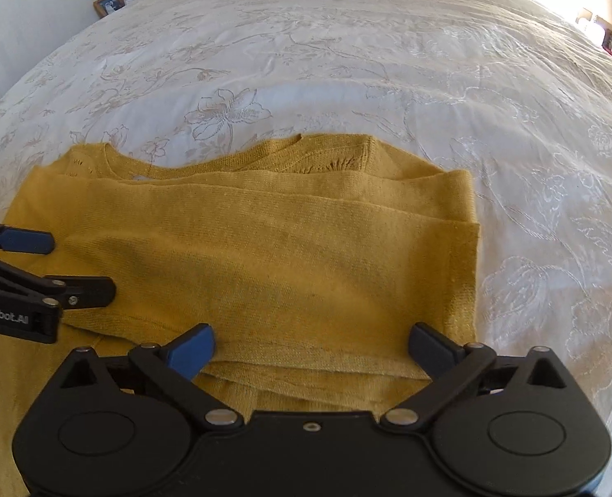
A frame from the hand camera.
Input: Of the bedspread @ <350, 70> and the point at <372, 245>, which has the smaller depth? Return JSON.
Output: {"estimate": "point at <372, 245>"}
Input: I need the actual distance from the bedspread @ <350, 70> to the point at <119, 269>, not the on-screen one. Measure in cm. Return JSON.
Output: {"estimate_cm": 26.5}
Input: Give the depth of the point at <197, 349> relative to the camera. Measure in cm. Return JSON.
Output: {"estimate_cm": 10.7}
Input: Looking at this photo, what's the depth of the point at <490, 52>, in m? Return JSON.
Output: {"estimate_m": 0.313}
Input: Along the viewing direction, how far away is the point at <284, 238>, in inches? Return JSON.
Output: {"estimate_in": 6.5}
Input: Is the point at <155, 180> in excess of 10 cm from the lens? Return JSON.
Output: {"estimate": true}
